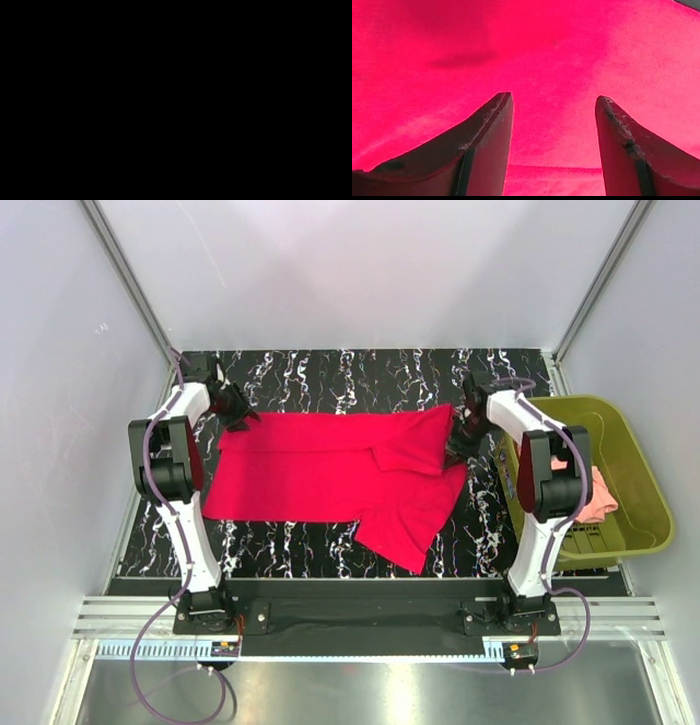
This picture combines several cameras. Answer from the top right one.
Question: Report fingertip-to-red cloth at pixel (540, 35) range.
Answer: ~0.032 m

